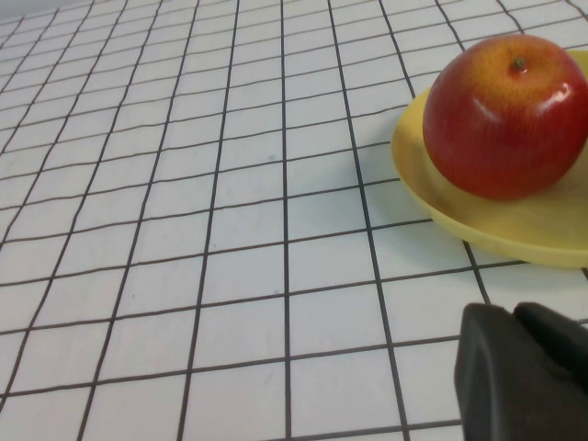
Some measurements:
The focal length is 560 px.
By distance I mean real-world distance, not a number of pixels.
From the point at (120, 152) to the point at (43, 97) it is 15 centimetres.
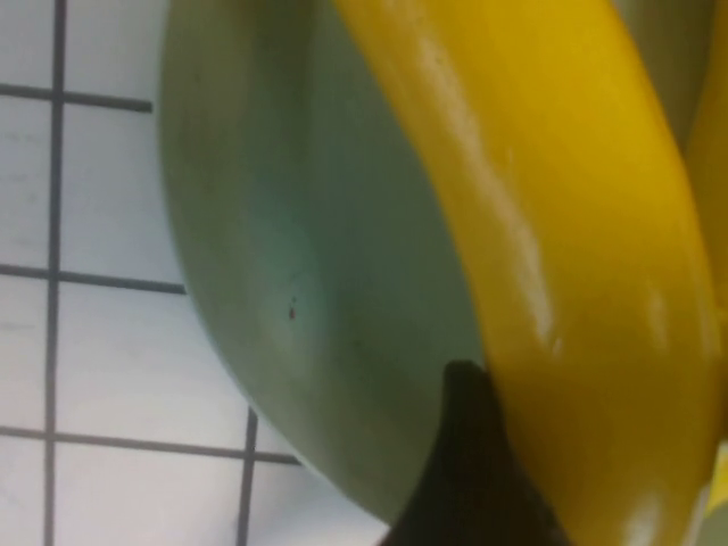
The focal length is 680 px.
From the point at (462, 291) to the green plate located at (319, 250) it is 3 centimetres.
